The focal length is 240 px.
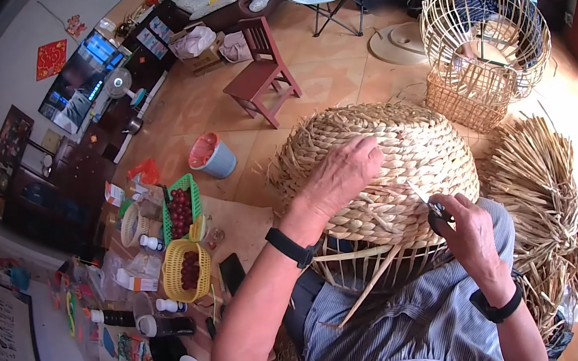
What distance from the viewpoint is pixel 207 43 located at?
1.875m

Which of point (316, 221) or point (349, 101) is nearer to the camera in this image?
point (316, 221)

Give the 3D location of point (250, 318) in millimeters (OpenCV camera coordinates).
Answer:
(-55, 179, 277)

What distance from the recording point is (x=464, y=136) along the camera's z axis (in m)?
0.872

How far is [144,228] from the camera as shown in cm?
90.7

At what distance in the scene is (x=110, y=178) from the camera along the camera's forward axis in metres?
2.517

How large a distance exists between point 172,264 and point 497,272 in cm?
87.2

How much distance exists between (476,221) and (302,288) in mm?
412

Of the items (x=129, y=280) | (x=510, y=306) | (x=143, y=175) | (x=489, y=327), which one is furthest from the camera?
(x=143, y=175)

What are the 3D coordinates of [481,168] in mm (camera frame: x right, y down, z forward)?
(796, -62, 772)

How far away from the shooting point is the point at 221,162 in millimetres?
1314

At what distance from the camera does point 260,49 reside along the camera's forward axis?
1214 millimetres

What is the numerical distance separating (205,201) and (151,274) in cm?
39.0

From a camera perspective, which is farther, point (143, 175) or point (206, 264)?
point (143, 175)

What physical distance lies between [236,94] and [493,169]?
51.54 inches

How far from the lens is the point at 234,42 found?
1800mm

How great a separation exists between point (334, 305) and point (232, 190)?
98.7 cm

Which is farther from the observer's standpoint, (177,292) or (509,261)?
(177,292)

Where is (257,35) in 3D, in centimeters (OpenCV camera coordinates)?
(-19.1, -78.1, 112.5)

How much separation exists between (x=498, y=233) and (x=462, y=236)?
0.171 m

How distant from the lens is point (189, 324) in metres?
0.617

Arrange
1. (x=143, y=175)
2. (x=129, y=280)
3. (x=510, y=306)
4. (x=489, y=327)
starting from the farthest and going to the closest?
(x=143, y=175)
(x=129, y=280)
(x=489, y=327)
(x=510, y=306)

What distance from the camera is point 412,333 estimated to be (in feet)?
1.066
